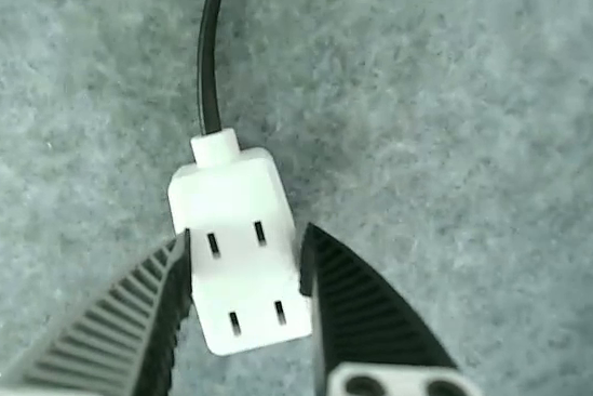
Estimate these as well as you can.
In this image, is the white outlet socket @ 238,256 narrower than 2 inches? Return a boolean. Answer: true
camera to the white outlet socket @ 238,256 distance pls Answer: 4.6 inches
